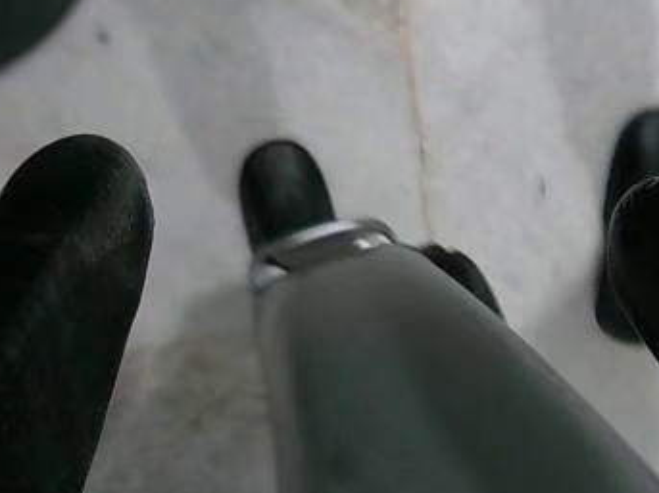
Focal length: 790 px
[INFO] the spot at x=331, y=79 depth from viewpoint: 60.7 centimetres
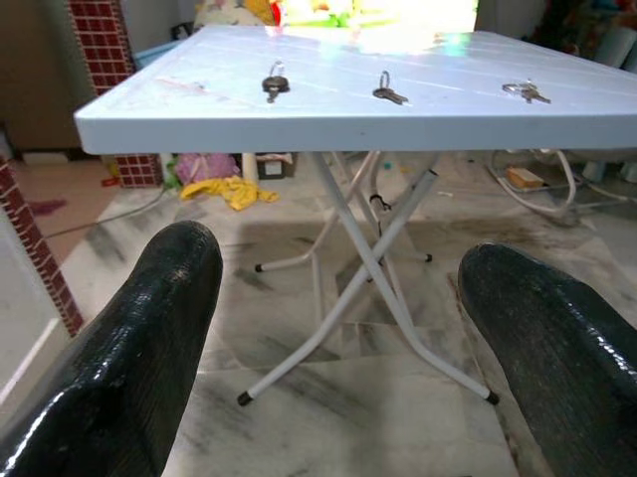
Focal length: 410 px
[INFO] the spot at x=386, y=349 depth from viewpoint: 110.9 centimetres
